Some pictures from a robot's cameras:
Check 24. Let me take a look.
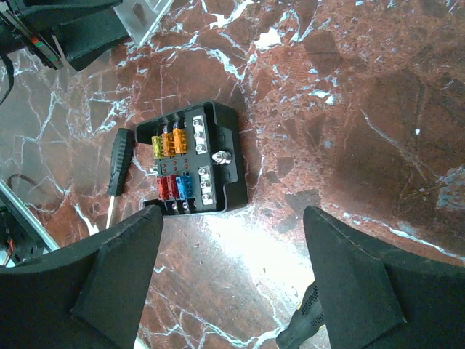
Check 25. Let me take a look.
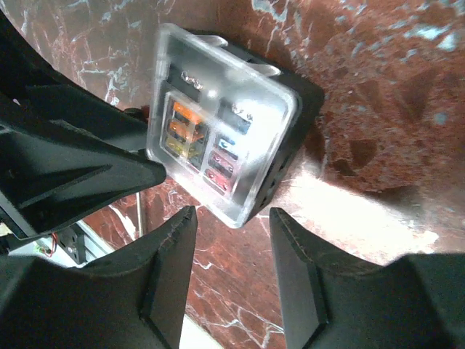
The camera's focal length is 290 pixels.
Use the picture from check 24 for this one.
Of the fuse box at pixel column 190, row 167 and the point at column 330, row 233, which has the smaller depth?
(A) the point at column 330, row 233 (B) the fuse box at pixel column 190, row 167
(A)

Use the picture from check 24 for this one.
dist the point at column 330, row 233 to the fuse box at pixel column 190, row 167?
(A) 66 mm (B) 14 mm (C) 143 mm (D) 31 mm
(C)

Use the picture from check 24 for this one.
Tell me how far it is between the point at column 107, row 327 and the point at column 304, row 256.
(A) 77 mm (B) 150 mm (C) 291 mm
(B)

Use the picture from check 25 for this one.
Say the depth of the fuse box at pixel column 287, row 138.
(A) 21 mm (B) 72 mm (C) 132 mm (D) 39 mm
(C)

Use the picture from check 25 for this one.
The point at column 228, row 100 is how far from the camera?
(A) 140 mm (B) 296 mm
(A)

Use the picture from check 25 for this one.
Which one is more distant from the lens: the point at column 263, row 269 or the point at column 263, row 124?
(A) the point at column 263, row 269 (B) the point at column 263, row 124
(A)

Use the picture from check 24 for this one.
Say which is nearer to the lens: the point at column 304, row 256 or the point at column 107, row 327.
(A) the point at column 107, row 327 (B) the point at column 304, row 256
(A)

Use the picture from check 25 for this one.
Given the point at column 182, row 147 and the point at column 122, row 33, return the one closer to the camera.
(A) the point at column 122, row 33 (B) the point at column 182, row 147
(B)

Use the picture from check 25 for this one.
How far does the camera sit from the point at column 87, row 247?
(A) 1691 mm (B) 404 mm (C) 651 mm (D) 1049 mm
(B)

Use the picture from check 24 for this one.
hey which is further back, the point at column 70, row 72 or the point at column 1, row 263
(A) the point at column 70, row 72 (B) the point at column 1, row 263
(B)

